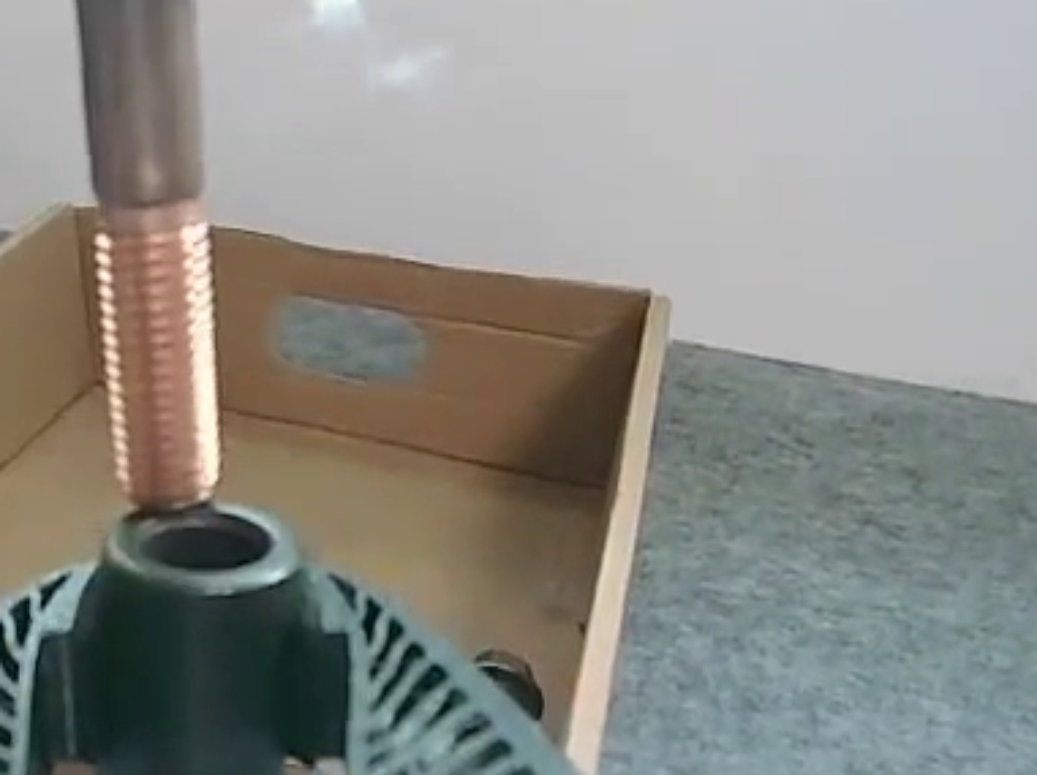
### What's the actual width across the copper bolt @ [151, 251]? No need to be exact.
approx. 10 mm

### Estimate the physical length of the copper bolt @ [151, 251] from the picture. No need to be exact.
approx. 29 mm

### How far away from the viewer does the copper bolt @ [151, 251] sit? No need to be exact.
approx. 109 mm

